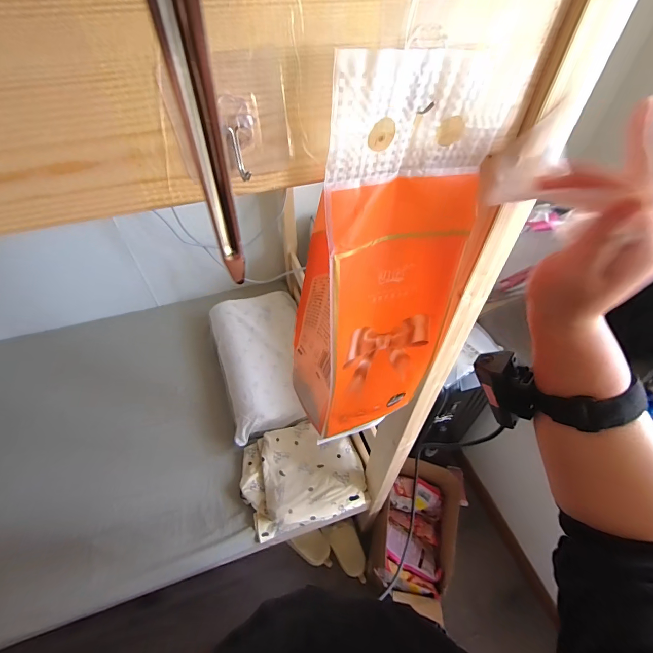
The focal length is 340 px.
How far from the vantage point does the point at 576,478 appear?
0.270 metres

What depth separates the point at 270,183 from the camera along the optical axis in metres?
0.201

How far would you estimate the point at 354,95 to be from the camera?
0.549 ft

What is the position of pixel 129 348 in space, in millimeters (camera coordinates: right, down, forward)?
(-776, 87, 1355)

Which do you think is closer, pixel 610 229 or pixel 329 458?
pixel 610 229

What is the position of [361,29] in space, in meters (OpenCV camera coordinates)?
(0.017, -0.139, 0.161)

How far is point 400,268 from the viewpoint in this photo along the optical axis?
0.264 metres

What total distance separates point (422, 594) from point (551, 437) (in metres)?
0.882

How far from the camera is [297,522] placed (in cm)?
82.6

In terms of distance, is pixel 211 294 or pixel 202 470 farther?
pixel 211 294

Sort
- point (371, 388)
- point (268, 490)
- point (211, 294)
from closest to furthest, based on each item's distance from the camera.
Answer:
point (371, 388), point (268, 490), point (211, 294)

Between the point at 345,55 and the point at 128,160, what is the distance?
113 millimetres

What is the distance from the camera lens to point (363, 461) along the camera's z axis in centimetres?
90.7

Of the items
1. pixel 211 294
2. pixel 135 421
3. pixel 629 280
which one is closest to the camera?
pixel 629 280

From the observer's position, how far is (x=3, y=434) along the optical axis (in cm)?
112.6

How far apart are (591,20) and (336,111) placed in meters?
0.152

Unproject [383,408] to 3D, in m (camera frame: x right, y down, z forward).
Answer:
(0.061, 0.088, 0.371)

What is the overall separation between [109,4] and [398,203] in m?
0.167

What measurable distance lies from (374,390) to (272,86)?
26.4 cm

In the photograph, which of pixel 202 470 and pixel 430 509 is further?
pixel 430 509

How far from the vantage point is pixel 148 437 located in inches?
38.06

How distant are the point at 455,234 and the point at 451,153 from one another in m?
0.056

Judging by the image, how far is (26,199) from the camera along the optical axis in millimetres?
166
